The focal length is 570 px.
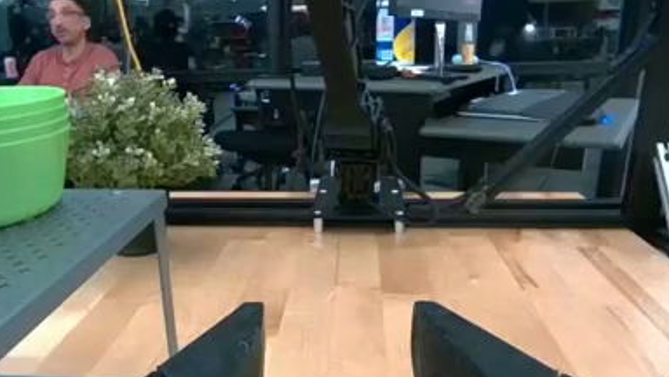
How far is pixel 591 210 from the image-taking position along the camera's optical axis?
0.767m

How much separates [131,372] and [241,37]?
9.036ft

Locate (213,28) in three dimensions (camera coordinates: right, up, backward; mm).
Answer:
(-641, 831, -2983)

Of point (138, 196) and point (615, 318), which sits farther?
point (615, 318)

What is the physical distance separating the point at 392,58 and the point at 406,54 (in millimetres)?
35

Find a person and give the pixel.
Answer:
[68,53]

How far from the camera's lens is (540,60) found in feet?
10.451

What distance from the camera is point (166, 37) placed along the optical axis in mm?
2989

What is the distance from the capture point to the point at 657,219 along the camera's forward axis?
73.4 cm

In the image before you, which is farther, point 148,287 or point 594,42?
point 594,42

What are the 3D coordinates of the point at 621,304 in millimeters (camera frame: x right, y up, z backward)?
(271, -111, -549)

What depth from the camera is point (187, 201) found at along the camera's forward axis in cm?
82.8

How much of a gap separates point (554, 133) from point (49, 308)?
2.158ft

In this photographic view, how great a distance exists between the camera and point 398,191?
0.779 metres

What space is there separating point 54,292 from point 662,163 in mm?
693

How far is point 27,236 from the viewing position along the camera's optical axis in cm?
28.7

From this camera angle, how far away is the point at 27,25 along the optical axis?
113.57 inches

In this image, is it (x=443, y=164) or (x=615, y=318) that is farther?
(x=443, y=164)
